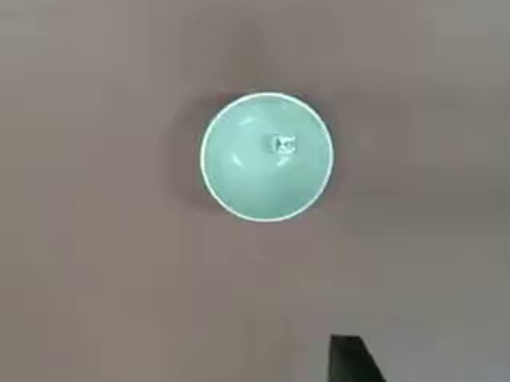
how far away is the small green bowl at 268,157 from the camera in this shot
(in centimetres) Somewhere near 61.4 cm.
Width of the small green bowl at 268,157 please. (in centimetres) Approximately 12.6 cm.
